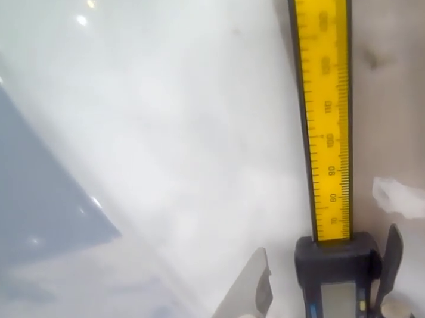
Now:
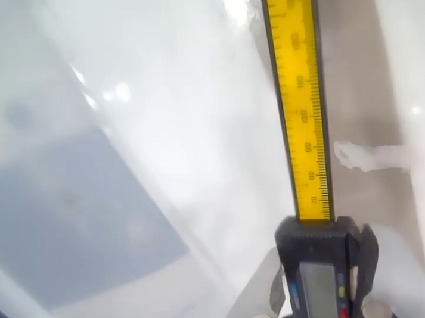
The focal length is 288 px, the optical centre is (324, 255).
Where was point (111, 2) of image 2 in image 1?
out of view
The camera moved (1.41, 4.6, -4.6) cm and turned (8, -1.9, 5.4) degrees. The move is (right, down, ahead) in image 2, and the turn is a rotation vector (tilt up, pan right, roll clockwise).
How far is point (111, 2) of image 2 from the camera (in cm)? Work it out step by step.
In image 1: out of view, so can't triangulate
Depth ≈ 12.0 cm
